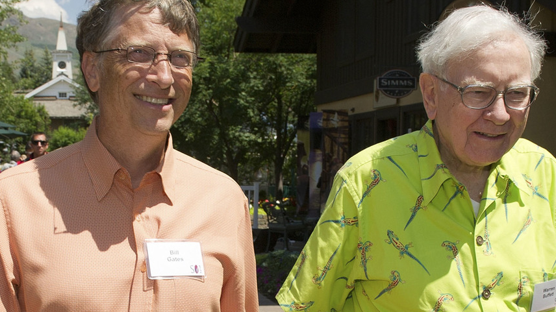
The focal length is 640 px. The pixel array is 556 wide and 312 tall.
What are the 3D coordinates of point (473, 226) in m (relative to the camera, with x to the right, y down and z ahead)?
(0.67, 0.24, 2.18)

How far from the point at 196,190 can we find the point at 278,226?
921 cm

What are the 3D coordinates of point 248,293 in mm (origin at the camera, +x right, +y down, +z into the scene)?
(-104, 484, 2247)

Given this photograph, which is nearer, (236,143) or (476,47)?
(476,47)

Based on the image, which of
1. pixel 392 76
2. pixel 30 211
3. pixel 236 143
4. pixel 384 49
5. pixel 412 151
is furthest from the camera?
pixel 236 143

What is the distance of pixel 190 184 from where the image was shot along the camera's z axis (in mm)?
2223

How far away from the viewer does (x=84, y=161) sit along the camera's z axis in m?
2.08

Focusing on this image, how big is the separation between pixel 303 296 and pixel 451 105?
0.84 metres

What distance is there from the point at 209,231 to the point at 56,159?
0.55 meters

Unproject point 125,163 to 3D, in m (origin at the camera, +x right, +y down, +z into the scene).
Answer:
(-0.51, 0.03, 2.16)

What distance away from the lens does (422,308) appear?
82.5 inches

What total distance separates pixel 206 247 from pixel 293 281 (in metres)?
0.39

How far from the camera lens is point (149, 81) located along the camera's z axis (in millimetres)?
2040

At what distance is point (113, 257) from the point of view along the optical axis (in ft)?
6.33

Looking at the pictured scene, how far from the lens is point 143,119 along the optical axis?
6.73ft

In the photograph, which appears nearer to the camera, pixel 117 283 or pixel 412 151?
pixel 117 283

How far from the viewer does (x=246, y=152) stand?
939 inches

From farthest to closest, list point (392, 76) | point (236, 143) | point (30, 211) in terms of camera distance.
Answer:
point (236, 143), point (392, 76), point (30, 211)

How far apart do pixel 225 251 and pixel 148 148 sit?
17.0 inches

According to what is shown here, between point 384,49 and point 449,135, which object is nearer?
point 449,135

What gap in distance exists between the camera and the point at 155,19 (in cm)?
207

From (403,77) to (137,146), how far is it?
25.1 feet

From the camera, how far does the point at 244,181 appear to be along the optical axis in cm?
2957
